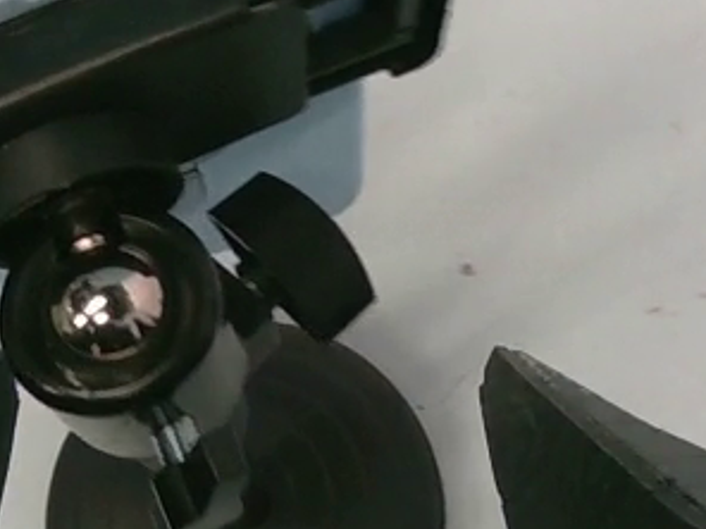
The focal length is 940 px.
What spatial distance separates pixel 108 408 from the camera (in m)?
0.106

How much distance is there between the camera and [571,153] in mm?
315

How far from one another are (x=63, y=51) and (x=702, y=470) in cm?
8.0

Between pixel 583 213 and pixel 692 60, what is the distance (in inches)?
2.79

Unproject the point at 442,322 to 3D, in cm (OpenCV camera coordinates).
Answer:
(2.7, 1.8, 29.2)

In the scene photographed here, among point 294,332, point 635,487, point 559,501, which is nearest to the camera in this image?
point 635,487

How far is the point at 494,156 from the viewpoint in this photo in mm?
315

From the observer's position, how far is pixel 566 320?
0.292 metres

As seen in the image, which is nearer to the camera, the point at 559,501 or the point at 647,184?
the point at 559,501

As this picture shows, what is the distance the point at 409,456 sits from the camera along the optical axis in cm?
26.6

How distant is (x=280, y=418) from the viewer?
271 mm

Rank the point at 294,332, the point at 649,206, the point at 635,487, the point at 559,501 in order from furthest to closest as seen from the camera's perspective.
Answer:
the point at 649,206, the point at 294,332, the point at 559,501, the point at 635,487

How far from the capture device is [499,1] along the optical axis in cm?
34.0

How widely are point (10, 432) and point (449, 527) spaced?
0.518 ft

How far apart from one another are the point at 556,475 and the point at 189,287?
0.050 meters

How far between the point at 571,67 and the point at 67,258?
25.3 centimetres

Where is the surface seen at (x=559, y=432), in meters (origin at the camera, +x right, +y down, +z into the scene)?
(0.024, 0.020, 0.114)

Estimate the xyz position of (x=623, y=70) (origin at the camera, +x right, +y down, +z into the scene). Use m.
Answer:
(0.091, -0.066, 0.328)

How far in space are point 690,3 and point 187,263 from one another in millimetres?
279

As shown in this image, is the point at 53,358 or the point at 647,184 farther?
the point at 647,184

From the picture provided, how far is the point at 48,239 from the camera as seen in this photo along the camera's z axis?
11.0 centimetres

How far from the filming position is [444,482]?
272mm

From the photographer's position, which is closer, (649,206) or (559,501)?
(559,501)
